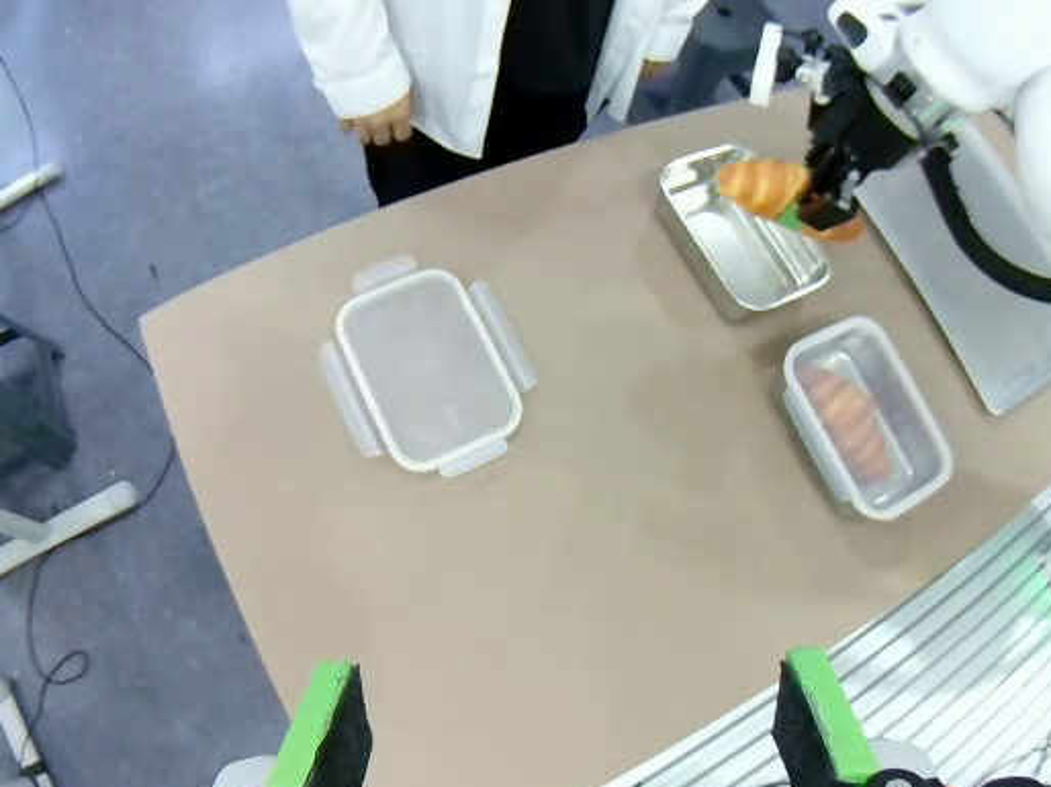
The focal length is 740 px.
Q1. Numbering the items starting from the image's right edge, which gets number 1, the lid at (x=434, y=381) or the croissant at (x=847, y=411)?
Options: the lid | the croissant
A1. the croissant

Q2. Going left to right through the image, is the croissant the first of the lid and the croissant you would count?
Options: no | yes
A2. no

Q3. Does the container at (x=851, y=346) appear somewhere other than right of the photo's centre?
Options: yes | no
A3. no

